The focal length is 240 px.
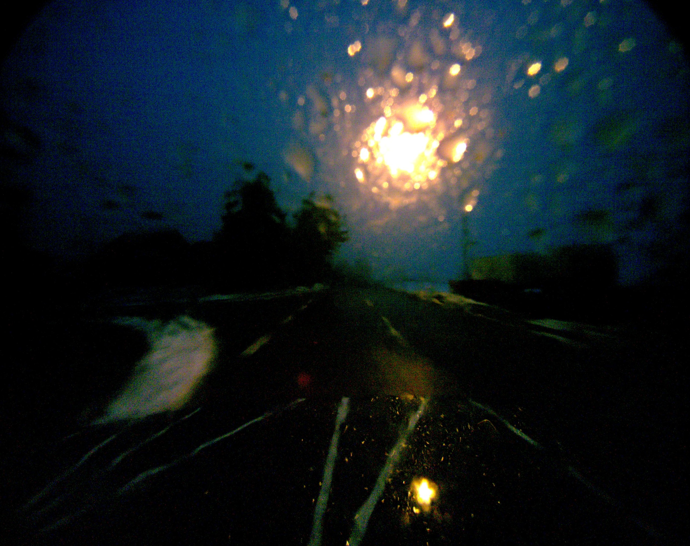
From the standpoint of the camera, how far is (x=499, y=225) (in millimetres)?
1332

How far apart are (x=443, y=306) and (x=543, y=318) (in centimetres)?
488

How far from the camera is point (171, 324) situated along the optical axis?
8.28 m

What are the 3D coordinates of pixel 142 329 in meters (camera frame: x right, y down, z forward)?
(-6.72, 1.75, 7.97)

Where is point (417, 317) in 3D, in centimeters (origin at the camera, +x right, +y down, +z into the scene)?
(250, 146, 847)

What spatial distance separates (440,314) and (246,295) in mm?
17227

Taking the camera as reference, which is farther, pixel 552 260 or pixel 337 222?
pixel 337 222

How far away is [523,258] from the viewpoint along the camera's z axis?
14191mm

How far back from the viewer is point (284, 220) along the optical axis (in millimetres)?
27277

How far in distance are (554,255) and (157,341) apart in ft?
60.2

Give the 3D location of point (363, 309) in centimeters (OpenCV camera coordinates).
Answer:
(77, 151, 1082)

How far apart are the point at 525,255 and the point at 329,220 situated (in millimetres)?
31944

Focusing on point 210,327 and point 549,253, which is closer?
point 210,327

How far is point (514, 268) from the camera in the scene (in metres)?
14.1

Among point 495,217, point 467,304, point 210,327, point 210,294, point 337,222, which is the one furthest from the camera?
point 337,222

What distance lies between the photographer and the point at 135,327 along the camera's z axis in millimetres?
8266

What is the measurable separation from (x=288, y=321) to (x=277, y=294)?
13.8m

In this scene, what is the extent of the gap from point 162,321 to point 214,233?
1840 cm

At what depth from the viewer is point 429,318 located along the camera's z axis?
27.6 feet

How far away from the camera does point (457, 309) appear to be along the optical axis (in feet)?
32.9

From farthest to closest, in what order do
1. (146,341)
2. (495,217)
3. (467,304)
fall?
1. (467,304)
2. (146,341)
3. (495,217)

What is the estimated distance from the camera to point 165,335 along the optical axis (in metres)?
6.87

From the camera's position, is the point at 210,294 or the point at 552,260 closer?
the point at 552,260
